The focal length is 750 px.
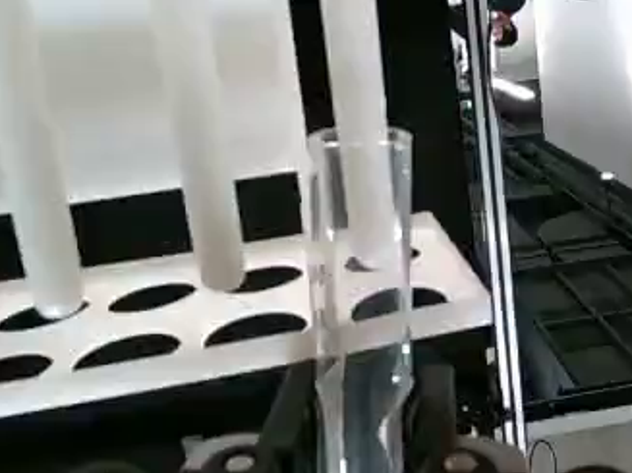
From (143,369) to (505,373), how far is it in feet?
4.576

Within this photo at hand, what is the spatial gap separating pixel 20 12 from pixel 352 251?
0.069 m

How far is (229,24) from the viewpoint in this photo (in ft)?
0.544

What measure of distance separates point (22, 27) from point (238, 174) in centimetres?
6.1

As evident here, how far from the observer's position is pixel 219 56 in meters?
0.169

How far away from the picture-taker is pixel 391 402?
141mm

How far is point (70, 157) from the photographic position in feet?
0.569

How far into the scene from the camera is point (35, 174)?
0.438 feet

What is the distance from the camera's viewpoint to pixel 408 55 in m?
1.346

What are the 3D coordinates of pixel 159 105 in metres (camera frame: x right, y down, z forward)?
(-0.035, -0.030, 0.173)

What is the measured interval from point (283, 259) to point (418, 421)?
0.089m

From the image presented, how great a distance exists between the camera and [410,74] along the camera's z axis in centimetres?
135.6

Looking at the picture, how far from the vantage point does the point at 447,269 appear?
0.583ft

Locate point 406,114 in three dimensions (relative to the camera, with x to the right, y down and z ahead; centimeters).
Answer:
(17.0, -22.7, 137.8)

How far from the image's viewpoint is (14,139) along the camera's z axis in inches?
5.20

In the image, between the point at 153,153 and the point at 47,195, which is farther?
the point at 153,153

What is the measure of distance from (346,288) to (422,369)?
0.079ft

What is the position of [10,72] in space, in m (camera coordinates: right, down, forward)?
(-0.050, -0.028, 0.129)

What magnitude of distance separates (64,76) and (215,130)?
5.4 cm
